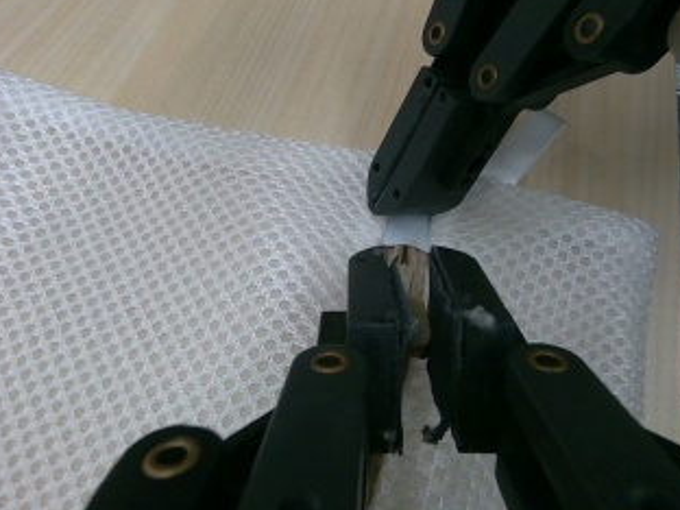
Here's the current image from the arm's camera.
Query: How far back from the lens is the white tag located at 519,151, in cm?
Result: Depth: 13.5 centimeters.
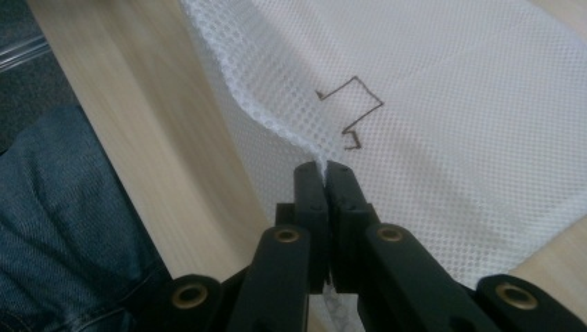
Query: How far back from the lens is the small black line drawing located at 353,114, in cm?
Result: Depth: 22.4 centimeters.
